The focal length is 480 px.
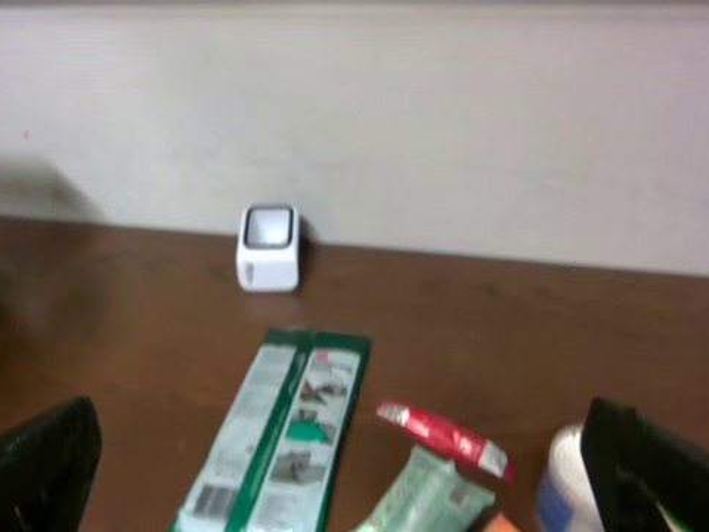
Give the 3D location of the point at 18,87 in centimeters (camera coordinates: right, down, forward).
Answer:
(-53.8, -28.5, 73.7)

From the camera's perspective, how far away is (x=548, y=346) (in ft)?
2.050

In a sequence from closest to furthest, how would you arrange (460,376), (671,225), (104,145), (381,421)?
(381,421), (460,376), (671,225), (104,145)

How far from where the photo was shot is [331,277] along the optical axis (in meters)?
0.742

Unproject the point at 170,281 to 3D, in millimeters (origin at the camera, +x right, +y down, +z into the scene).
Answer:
(-285, 24, 731)

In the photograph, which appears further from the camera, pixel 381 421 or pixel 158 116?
pixel 158 116

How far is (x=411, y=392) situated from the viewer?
0.565 meters

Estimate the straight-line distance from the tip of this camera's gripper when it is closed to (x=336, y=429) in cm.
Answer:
43.9

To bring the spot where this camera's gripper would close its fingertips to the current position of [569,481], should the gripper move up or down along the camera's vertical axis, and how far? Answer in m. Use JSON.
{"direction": "down", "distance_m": 0.138}

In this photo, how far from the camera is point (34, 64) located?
0.710 m

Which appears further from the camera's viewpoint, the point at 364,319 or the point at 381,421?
the point at 364,319

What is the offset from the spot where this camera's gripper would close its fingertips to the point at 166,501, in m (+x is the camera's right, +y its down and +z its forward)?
(-0.178, 0.194, 0.360)

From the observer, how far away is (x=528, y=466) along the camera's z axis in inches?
19.30

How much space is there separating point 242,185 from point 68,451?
2.374 ft

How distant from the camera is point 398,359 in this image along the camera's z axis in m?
0.606

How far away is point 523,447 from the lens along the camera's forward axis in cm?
50.7

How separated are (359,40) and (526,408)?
49.6 centimetres

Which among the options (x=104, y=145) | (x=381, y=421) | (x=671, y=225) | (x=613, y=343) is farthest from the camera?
(x=104, y=145)

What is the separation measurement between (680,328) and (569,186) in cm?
23.8

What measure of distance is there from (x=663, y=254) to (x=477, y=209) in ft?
0.933

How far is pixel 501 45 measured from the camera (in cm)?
59.8

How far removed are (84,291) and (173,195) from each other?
0.702ft

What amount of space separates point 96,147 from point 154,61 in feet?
0.651

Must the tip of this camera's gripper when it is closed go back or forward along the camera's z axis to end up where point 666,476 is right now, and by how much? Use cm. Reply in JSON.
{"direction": "back", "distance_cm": 2.4}

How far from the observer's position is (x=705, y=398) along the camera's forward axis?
0.560m

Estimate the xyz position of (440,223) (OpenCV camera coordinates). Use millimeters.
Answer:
(135, -66, 760)
